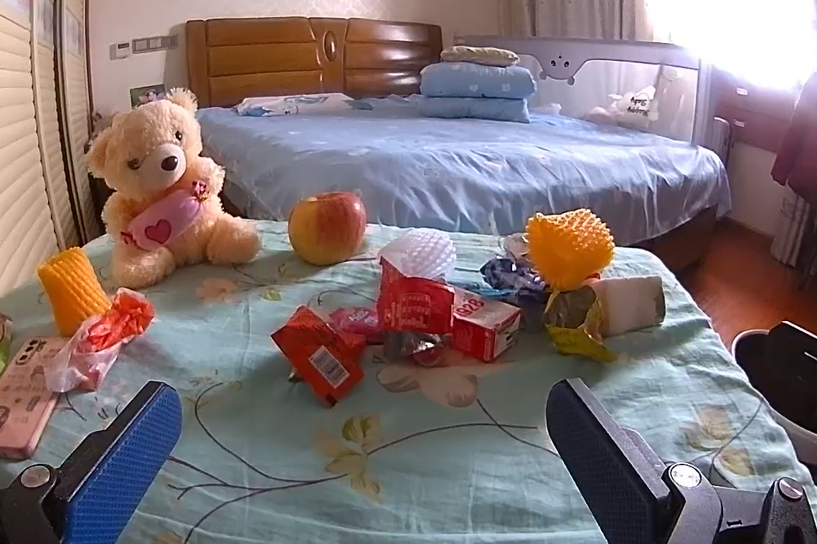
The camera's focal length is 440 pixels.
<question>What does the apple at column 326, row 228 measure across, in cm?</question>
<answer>9.0 centimetres, roughly.</answer>
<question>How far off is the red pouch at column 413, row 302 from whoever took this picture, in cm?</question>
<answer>It's roughly 32.7 centimetres from the lens.</answer>
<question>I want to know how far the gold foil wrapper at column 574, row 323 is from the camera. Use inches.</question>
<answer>It's roughly 12.7 inches from the lens.</answer>
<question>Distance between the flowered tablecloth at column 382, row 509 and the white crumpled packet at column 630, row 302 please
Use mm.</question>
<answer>About 287 millimetres.</answer>
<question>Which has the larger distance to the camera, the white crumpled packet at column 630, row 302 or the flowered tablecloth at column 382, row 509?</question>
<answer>The white crumpled packet is farther.</answer>
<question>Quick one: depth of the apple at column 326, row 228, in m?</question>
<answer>I'd estimate 0.489 metres.</answer>
